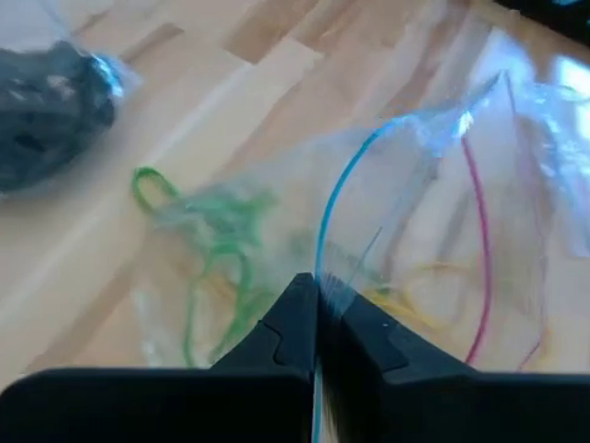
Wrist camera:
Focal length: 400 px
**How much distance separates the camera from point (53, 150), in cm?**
21.1 cm

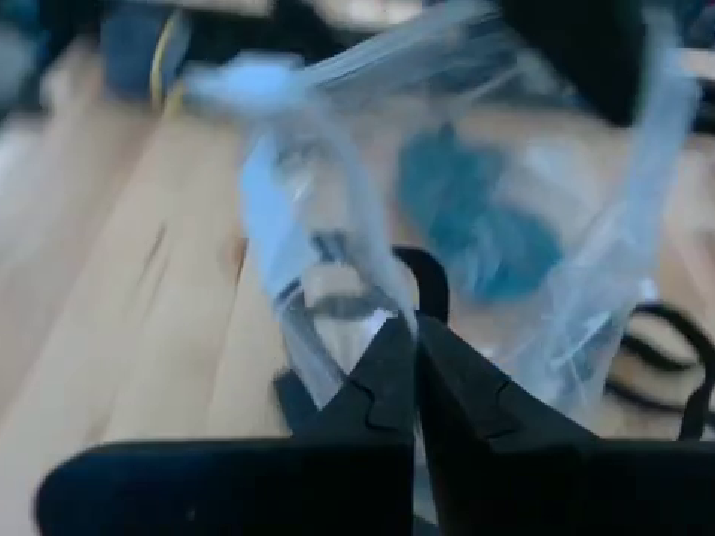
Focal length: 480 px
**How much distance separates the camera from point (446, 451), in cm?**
7.6 cm

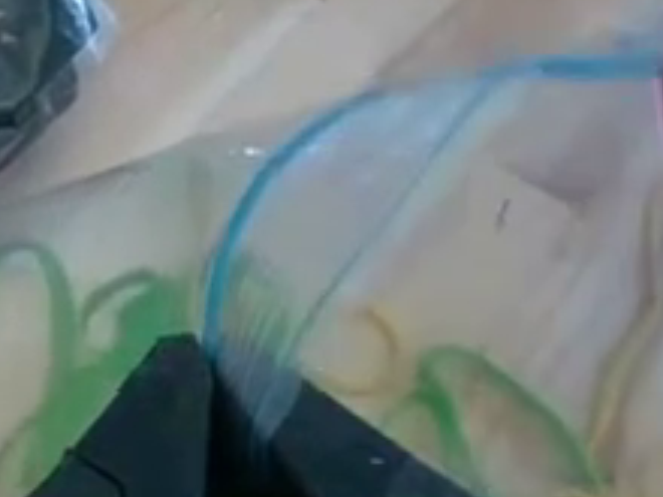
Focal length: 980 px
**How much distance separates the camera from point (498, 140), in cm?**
38.8 cm

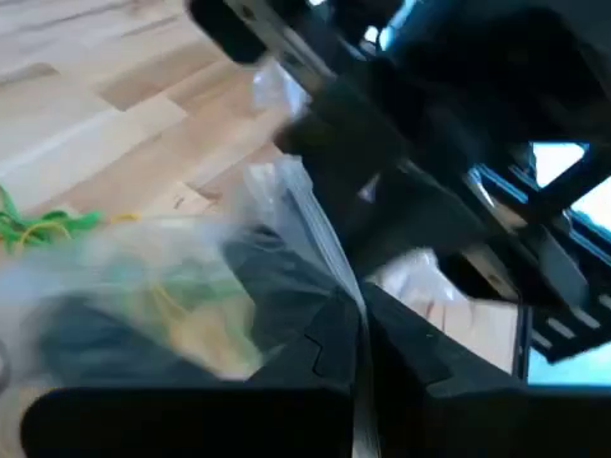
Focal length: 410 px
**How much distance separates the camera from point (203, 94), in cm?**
45.0 cm

